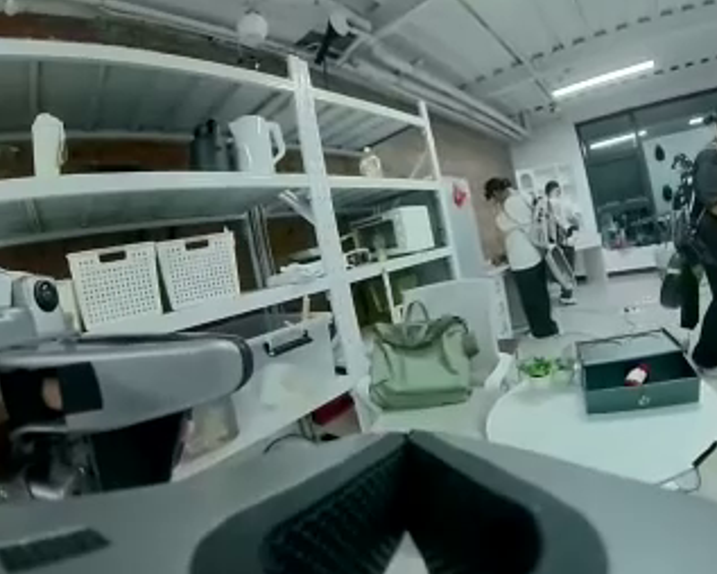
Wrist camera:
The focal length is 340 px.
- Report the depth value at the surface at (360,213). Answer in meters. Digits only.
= 2.321
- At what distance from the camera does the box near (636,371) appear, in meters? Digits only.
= 0.589
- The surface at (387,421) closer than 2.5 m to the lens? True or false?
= true
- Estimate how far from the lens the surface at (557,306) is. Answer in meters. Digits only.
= 3.581
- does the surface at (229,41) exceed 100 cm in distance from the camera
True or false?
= true
